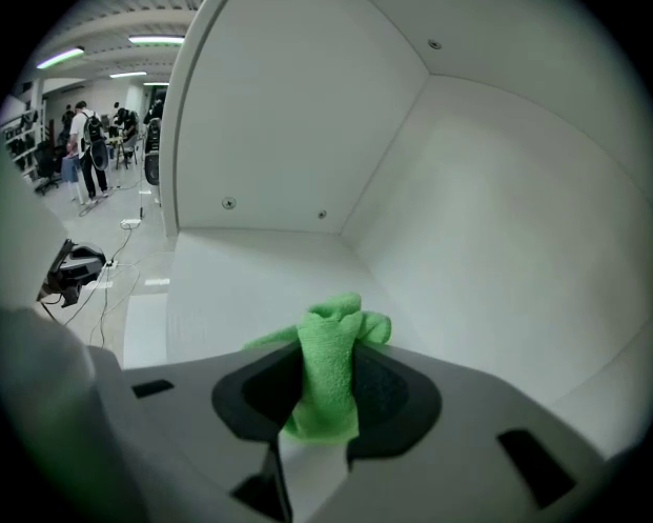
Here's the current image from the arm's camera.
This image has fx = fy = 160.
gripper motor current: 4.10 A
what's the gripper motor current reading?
The gripper motor current is 4.10 A.
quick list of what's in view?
A green cloth, the gripper, a white compartment with screws in its panels, people in the background, cables on the floor and ceiling lights.
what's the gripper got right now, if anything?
It's holding a green cloth between its dark fingertips.
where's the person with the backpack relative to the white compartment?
They're standing outside the compartment, in the room off to its left.
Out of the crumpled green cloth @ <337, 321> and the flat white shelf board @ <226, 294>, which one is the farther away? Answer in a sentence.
Of the crumpled green cloth @ <337, 321> and the flat white shelf board @ <226, 294>, the camera is farther from the flat white shelf board.
